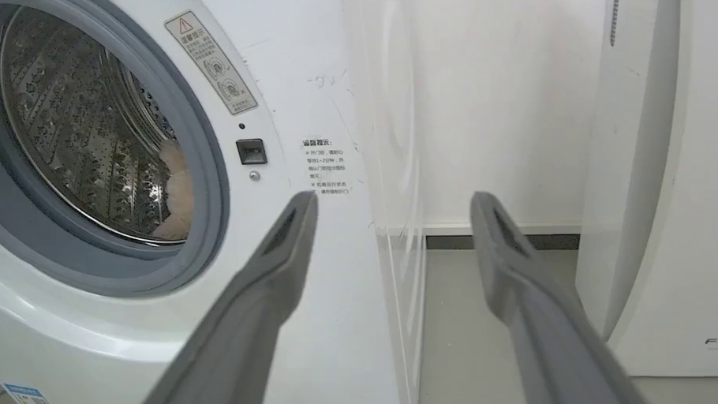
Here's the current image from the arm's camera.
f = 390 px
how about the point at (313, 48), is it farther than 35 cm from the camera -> no
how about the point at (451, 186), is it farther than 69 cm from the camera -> yes
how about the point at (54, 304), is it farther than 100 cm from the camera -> no
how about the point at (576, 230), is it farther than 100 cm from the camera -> no
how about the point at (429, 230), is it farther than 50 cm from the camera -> yes
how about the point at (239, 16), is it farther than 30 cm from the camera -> no
